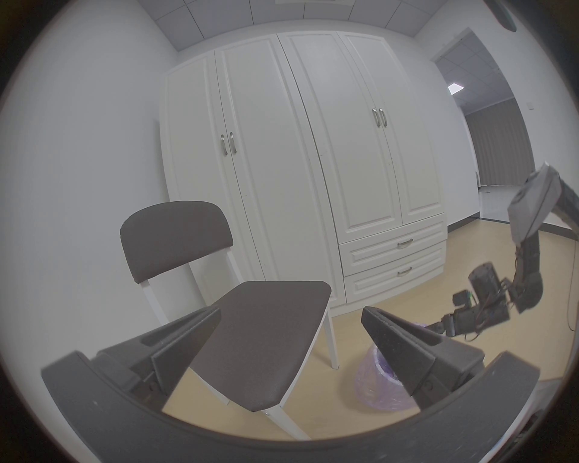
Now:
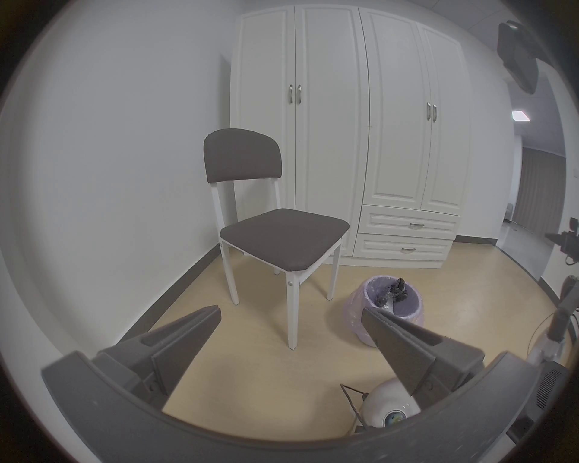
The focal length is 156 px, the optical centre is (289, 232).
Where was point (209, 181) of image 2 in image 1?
[137, 281]
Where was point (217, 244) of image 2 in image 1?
hidden
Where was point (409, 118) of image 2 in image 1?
[359, 132]
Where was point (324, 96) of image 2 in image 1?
[261, 138]
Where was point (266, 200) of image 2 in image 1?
[227, 273]
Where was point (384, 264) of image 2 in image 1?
[384, 296]
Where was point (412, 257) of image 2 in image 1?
[411, 276]
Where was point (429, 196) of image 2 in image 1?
[407, 207]
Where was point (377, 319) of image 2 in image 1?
on the gripper
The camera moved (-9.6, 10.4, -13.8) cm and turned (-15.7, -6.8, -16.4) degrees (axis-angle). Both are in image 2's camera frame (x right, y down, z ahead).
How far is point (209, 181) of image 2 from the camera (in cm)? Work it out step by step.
In image 1: (137, 281)
Lens distortion: too large to triangulate
Depth by eye ≈ 49.2 cm
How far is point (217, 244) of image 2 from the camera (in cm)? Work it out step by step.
In image 1: hidden, so can't triangulate
Depth by eye ≈ 115.4 cm
